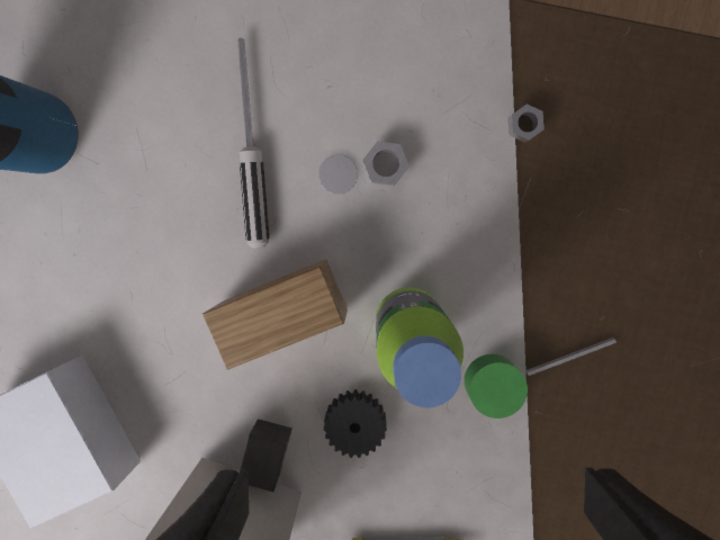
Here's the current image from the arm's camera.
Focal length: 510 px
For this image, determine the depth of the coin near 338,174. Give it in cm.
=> approximately 33.5cm
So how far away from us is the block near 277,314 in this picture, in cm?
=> approximately 30.3cm
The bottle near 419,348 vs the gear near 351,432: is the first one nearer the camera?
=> yes
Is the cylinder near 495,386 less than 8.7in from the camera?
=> no
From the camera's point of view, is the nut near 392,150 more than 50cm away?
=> no
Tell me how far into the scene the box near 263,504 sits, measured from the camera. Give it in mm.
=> approximately 333mm
